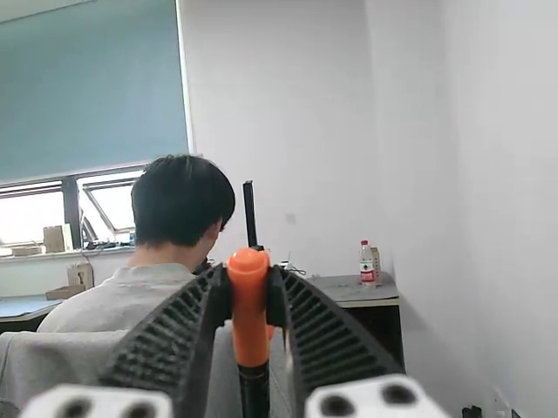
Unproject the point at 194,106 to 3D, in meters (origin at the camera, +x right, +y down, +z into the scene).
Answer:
(-0.419, -0.522, 2.098)

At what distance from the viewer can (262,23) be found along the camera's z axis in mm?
2024

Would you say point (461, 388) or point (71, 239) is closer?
point (461, 388)

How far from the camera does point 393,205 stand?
177.4 cm

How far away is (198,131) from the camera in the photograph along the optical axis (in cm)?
209.9

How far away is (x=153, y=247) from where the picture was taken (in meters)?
0.679

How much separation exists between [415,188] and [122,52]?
5.819 feet

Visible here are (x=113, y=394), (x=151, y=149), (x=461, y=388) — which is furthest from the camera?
(x=151, y=149)

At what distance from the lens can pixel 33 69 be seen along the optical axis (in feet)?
7.787

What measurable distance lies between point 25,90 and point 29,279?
3.852 ft

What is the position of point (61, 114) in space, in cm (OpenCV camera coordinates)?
(-126.3, -53.9, 236.3)

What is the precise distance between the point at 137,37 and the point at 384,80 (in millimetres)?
1400

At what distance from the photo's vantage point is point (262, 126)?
2036 mm

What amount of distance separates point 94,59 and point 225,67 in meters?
0.835

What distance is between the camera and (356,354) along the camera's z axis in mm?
89

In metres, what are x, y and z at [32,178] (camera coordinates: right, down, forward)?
(-1.464, -0.164, 2.411)

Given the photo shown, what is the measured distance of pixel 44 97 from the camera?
2376 mm

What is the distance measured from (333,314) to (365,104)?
196.4 cm

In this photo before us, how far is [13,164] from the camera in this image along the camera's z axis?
7.989 ft

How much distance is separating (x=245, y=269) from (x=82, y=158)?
2.515 metres

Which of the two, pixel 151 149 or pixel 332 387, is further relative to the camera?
pixel 151 149

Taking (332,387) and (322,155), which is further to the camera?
(322,155)

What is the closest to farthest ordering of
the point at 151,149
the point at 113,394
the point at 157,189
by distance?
the point at 113,394
the point at 157,189
the point at 151,149
